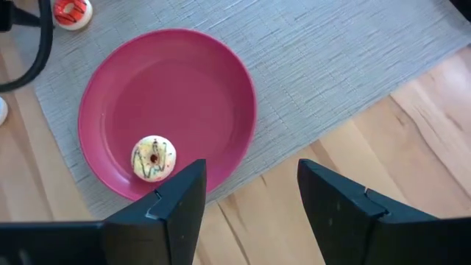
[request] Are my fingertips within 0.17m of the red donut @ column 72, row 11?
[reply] no
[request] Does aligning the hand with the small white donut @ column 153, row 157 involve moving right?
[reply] no
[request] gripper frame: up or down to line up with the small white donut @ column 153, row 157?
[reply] down
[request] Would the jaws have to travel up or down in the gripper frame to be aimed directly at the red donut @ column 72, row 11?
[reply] up
